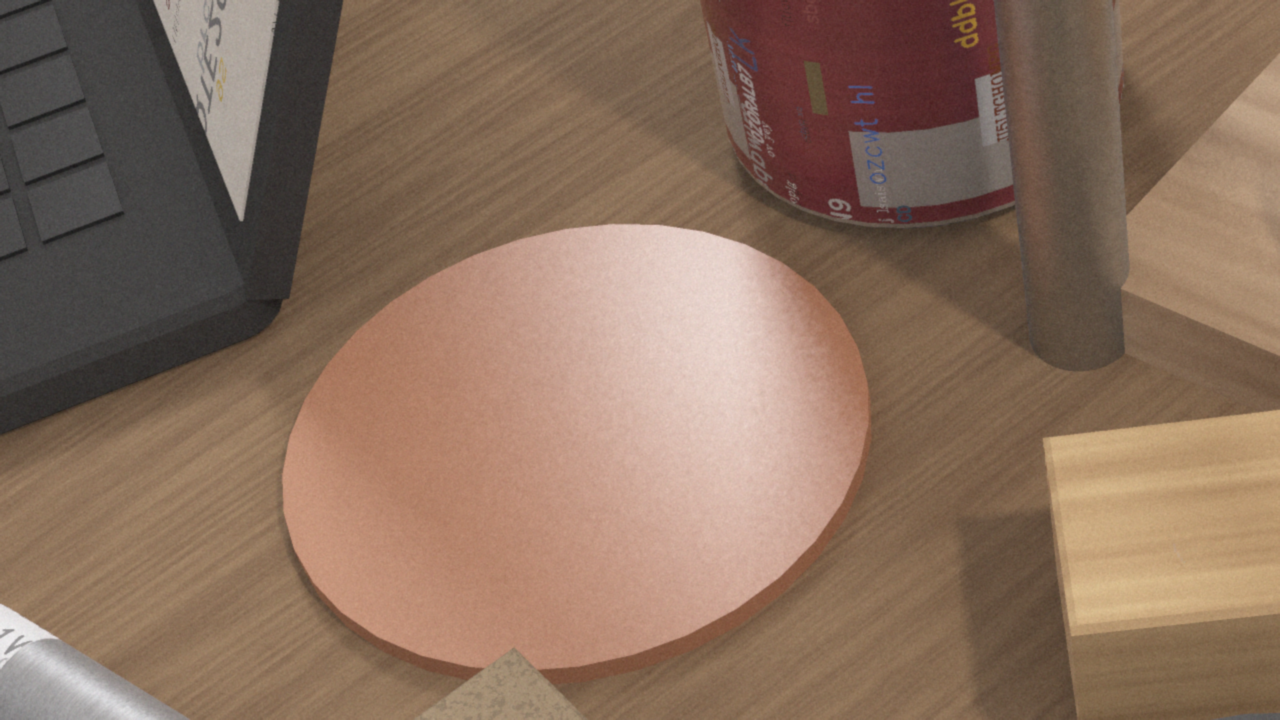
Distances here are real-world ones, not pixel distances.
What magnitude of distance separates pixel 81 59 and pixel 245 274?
8.5 cm

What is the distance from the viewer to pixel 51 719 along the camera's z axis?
39.3cm

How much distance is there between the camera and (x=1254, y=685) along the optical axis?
0.357m

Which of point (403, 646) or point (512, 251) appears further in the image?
point (512, 251)

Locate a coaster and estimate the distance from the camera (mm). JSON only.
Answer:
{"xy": [578, 452], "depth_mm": 430}

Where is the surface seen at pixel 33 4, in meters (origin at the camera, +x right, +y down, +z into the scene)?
(-0.126, -0.074, 0.535)

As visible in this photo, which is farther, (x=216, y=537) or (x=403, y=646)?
(x=216, y=537)

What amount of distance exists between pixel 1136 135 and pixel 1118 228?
6.1cm

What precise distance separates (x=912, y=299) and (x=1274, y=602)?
0.116 metres

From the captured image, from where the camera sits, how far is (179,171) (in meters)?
0.488

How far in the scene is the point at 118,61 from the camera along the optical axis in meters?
0.517

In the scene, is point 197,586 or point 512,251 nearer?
point 197,586

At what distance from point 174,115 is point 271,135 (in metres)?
0.065

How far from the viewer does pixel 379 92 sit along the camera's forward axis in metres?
0.514

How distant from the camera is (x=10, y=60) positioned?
0.522 m

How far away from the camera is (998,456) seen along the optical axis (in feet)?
1.370

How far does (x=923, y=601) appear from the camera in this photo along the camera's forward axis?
40.0 centimetres

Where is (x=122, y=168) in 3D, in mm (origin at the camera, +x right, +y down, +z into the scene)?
(-99, -37, 492)
